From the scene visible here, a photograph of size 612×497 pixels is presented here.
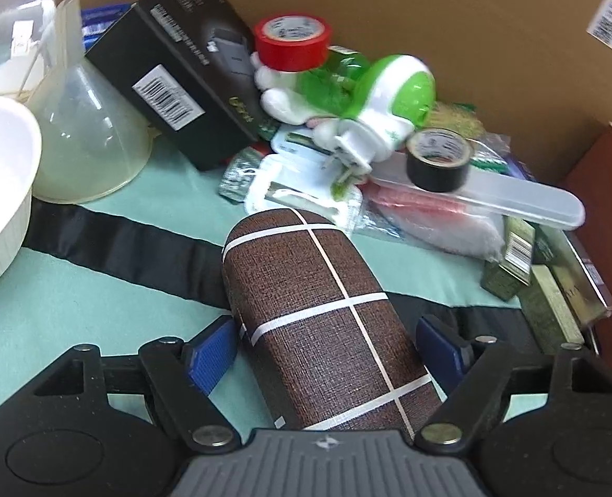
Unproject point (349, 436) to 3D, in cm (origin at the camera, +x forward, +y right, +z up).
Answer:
(6.3, 0.7, -3.3)

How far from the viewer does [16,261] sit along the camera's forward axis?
152mm

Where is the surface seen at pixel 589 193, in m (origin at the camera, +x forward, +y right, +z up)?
(0.251, 0.229, 0.041)

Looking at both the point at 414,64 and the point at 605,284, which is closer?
the point at 414,64

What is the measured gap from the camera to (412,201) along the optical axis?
222 mm

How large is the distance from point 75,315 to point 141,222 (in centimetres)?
6.0

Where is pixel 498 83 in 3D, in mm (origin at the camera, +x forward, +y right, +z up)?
(249, 145, 124)

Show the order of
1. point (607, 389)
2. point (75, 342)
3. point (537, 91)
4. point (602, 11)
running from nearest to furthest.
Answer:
point (607, 389) < point (75, 342) < point (602, 11) < point (537, 91)

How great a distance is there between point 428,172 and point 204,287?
0.13 m

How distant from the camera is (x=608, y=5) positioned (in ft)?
0.56

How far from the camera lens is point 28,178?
12.6 cm

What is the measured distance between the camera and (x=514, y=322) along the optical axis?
0.20 metres

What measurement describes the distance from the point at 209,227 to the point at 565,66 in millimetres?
277

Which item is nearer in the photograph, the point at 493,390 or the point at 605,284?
the point at 493,390

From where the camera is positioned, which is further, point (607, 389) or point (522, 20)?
point (522, 20)

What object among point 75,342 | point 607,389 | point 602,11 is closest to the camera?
point 607,389

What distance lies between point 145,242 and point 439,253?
0.556 ft

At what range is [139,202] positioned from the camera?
193mm

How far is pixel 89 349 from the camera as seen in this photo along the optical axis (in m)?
0.09

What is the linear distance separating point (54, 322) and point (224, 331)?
0.284ft

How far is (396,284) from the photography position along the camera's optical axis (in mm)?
210

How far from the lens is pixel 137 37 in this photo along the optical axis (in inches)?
5.94

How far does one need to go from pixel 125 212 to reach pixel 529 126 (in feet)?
1.00
